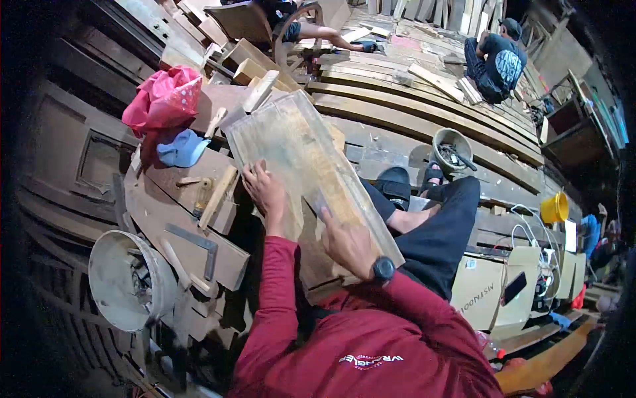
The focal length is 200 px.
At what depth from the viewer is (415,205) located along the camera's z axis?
28.63 inches

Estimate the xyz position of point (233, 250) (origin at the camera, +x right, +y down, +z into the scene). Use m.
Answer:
(-0.250, 0.148, 0.498)

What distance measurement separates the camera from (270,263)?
427 millimetres

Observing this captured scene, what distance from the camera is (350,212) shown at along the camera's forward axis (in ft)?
1.66

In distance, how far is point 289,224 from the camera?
503 mm

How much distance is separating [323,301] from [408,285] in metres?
0.22

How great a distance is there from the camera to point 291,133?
1.776ft

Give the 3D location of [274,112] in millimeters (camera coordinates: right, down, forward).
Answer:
(-151, -245, 556)

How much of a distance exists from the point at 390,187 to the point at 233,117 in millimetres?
563

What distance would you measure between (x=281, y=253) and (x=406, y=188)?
436mm

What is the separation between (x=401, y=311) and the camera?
358mm

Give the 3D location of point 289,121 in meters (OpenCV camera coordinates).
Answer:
(-0.102, -0.210, 0.548)

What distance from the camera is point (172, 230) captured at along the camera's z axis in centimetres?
52.0

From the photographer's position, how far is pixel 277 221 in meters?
0.46

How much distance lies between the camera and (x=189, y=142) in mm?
604

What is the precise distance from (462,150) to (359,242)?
3.839ft

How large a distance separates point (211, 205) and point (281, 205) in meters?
0.23
